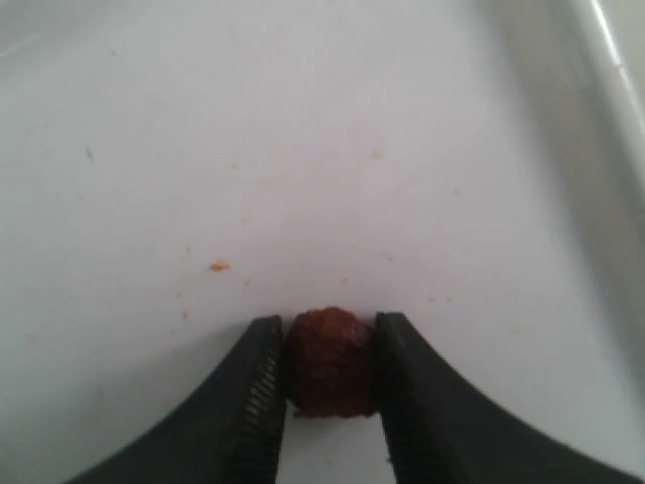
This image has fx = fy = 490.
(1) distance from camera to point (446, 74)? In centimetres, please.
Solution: Around 12 cm
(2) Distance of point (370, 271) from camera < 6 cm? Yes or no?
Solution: No
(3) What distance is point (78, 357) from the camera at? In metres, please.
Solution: Around 0.13 m
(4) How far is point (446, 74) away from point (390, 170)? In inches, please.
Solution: Around 1 in
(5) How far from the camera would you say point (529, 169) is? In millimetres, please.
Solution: Around 121 mm
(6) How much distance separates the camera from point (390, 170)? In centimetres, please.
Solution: Around 12 cm
